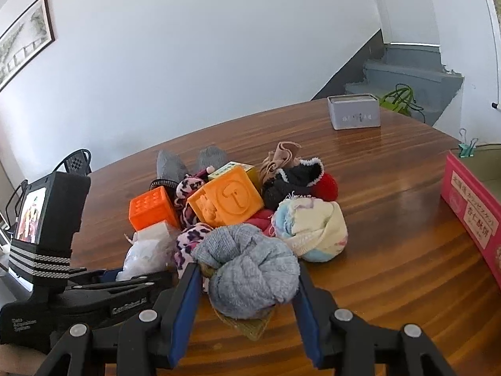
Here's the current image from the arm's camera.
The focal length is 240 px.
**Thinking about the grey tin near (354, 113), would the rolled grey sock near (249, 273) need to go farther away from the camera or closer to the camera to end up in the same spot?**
Farther

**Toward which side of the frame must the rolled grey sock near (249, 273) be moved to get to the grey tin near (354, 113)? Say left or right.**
Right

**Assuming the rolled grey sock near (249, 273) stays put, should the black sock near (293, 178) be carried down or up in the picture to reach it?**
Down

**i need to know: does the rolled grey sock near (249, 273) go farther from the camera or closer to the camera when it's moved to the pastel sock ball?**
Farther

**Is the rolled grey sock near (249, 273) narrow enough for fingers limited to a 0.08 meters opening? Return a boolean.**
True

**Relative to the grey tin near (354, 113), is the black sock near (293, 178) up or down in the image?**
Down

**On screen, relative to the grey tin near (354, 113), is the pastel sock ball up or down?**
Down

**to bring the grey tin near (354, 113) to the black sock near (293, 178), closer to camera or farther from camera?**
Closer

